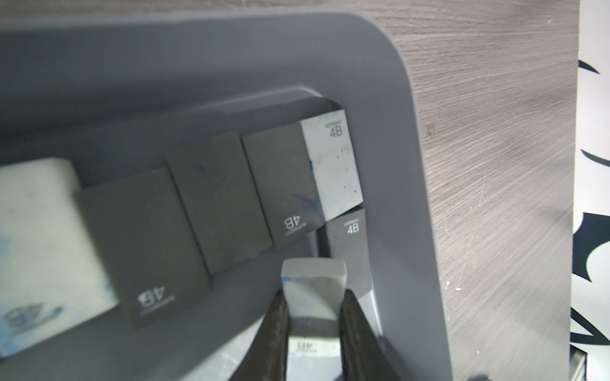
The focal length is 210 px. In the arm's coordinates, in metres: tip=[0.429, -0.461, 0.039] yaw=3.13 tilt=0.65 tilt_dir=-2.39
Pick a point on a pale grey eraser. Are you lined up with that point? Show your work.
Pale grey eraser: at (313, 277)
Spot straight below the gripper: (310, 303)
Gap right in the image ≈ -0.008 m
Gap up in the image ≈ 0.020 m
Image right, in the arm's axes = (cos(yaw), sin(yaw)) = (cos(3.13), sin(3.13)) = (-1.000, 0.012)
Image up, in the arm's axes = (-sin(yaw), cos(yaw)) = (-0.012, -1.000)
Move = gap right × image right + gap up × image up = -0.008 × (-1.000, 0.012) + 0.020 × (-0.012, -1.000) = (0.008, -0.020) m
New position = tip + move = (0.429, -0.461) + (0.008, -0.020) = (0.437, -0.481) m
Length of the move = √(0.008² + (-0.020)²) = 0.022 m
Lined up (within 0.02 m)? 0.022 ≥ 0.02, so no
